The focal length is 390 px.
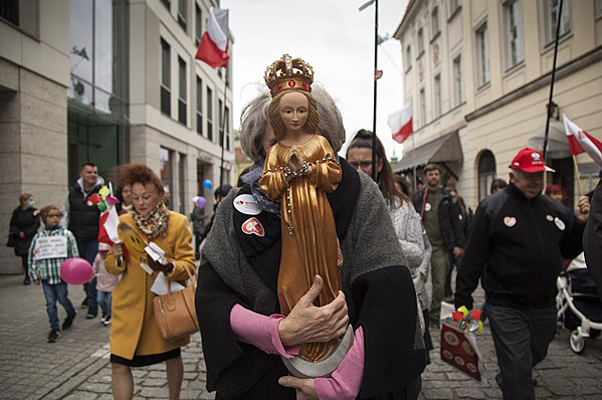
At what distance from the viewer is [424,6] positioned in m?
9.04

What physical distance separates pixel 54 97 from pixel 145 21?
7.16 metres

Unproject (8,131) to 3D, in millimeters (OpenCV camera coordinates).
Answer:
(-3776, -888, 5055)

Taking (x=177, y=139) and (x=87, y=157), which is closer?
(x=87, y=157)

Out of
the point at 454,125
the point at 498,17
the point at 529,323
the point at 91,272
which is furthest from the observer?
the point at 454,125

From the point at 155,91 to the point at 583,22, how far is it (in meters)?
12.2

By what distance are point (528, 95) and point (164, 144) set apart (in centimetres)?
1192

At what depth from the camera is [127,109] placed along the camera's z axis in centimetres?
1268

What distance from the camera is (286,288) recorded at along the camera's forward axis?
1.18 m

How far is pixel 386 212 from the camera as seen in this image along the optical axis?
132 cm

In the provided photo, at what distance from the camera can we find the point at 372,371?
1.11 m

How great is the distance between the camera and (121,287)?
9.79ft

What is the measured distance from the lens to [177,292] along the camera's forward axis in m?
2.79

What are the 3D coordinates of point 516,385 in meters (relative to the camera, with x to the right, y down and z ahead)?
(1.54, 1.32, 2.75)

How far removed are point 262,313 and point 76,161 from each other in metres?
11.3

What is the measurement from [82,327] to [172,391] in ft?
9.92

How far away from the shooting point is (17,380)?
3427 millimetres

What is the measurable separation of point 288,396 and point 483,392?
9.55 ft

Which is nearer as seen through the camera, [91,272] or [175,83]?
[91,272]

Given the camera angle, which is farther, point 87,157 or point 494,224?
point 87,157

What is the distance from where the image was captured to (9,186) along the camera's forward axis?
604cm

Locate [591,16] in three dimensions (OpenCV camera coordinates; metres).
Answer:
(3.36, -2.12, 4.47)

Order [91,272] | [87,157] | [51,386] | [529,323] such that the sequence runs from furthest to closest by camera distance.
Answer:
[87,157] > [91,272] > [51,386] > [529,323]
